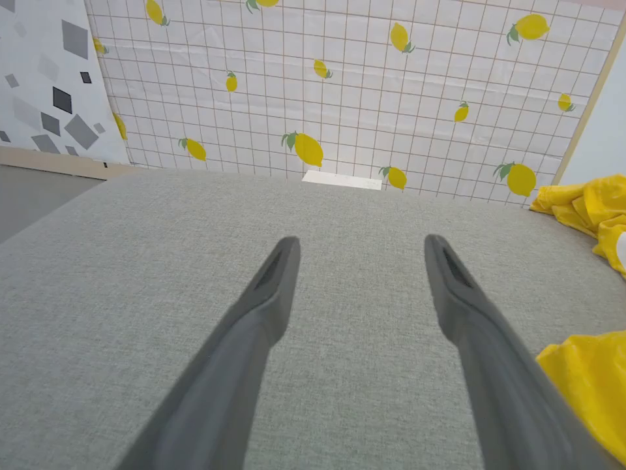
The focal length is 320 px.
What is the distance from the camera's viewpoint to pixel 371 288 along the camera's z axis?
235 mm

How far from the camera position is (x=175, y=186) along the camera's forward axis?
1.248ft

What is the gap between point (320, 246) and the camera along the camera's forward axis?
27.8cm

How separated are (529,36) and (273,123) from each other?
0.631m

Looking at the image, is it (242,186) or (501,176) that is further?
(501,176)

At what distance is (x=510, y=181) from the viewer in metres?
0.790

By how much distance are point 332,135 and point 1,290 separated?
0.720 meters

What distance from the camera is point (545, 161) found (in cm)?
74.0

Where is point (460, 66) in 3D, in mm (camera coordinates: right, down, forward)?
(335, -385, 675)

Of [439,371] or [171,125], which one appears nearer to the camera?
[439,371]

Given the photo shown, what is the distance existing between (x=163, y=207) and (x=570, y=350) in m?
0.353

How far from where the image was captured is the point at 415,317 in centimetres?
21.2

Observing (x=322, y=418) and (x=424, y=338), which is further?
(x=424, y=338)

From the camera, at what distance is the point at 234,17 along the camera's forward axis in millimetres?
731

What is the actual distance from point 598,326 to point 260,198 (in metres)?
0.319

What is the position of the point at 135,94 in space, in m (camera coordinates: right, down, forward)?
(-0.479, -0.380, 0.894)

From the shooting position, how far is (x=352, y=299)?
0.746 feet
